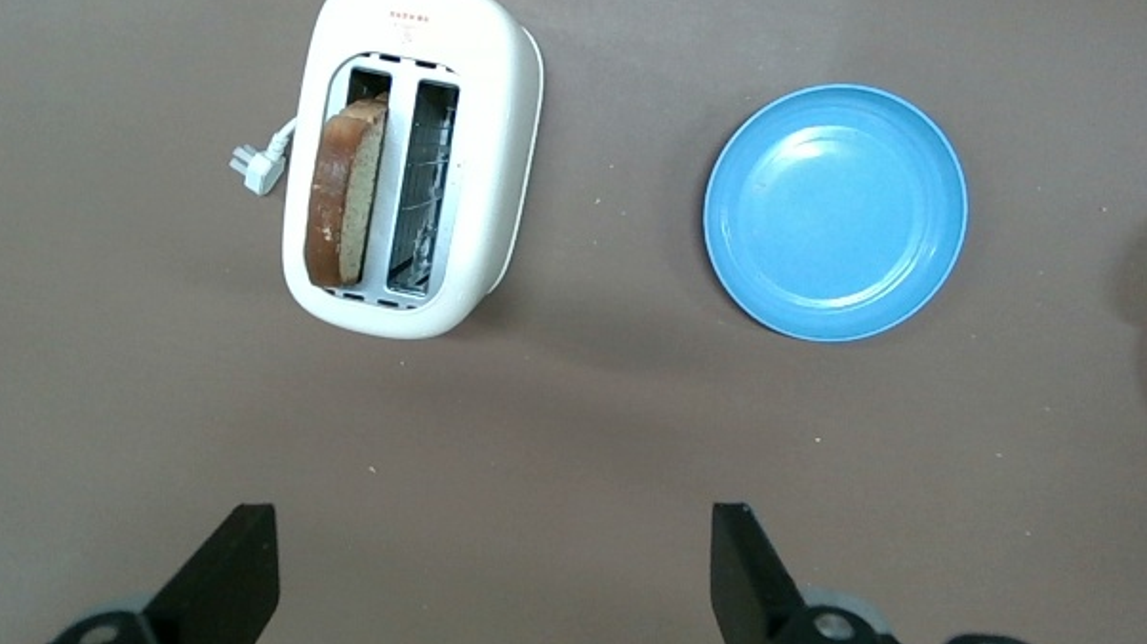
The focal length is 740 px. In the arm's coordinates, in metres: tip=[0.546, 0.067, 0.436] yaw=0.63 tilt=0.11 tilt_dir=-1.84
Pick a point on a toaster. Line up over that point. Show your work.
Toaster: at (500, 100)
Spot straight below the gripper: (578, 231)
Error right in the image ≈ -0.039 m
Error up in the image ≈ 0.101 m
Image right, in the arm's axes = (cos(yaw), sin(yaw)) = (cos(0.63), sin(0.63)) = (0.808, 0.589)
Image up, in the arm's axes = (-sin(yaw), cos(yaw)) = (-0.589, 0.808)
Move = error right × image right + error up × image up = -0.039 × (0.808, 0.589) + 0.101 × (-0.589, 0.808) = (-0.091, 0.059) m
Target = tip + move = (0.546, 0.067) + (-0.091, 0.059) = (0.455, 0.126) m
Distance to move = √((-0.091)² + 0.059²) = 0.108 m
Lined up before moving (within 0.02 m)? 0.108 ≥ 0.02, so no
